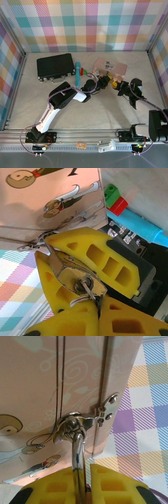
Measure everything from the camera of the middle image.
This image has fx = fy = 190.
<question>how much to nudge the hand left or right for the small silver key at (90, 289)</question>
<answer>0.004 meters left</answer>
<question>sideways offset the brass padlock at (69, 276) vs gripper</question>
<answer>0.014 meters left</answer>
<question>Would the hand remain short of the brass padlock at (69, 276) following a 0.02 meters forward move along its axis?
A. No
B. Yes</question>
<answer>A</answer>
